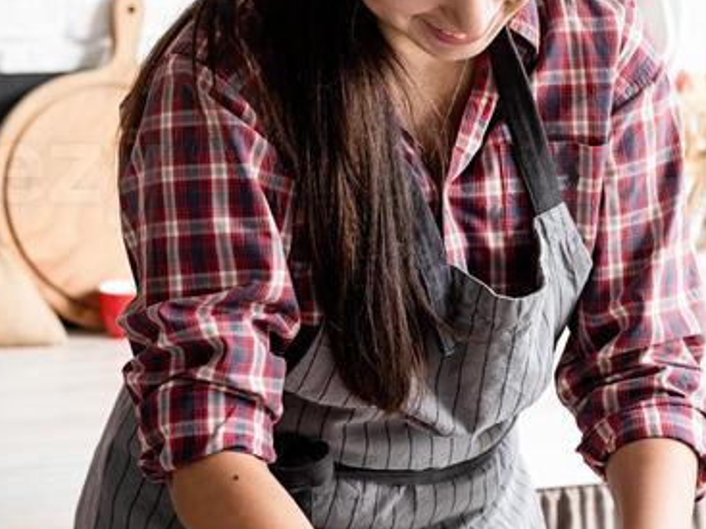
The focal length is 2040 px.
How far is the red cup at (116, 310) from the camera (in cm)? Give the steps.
Edge pixels: (125, 280), (109, 337)
True size ≈ 8.3 cm
Apparent size = √((125 - 109)² + (337 - 280)²) = 59 px
Distance from the camera = focal length × true size / apparent size = 2040 × 8.3 / 59 = 287.0 cm
